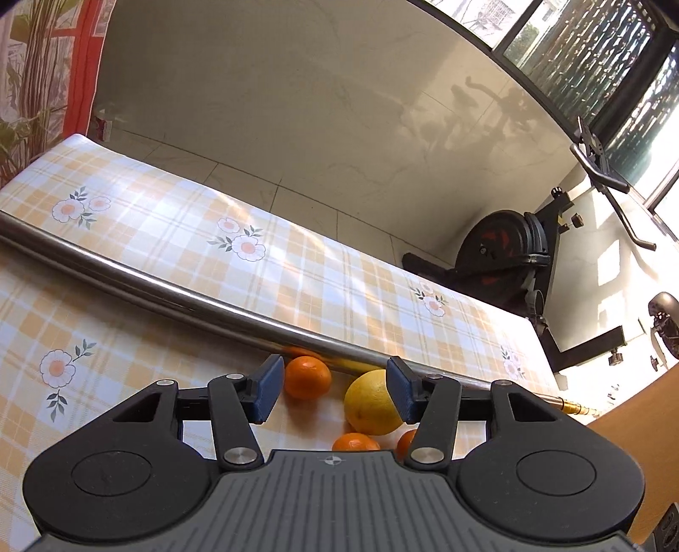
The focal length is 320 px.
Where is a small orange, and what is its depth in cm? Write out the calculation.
Position in the image: (307, 380)
Endpoints: (305, 399), (310, 356)
Size in pixels = sqrt((310 - 305)^2 + (399 - 356)^2) = 43 px
Physical size ≈ 3.5 cm
Depth = focal length * physical size / size in pixels = 320 * 3.5 / 43 = 26.0 cm
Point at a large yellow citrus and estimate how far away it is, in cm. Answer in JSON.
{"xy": [371, 412], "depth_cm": 23.2}
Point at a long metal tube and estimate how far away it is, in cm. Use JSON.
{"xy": [180, 303], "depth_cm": 23.1}
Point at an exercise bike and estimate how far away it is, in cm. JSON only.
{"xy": [505, 259], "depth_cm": 114.5}
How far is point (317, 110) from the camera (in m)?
1.14
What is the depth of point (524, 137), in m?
1.16
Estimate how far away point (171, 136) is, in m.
1.17
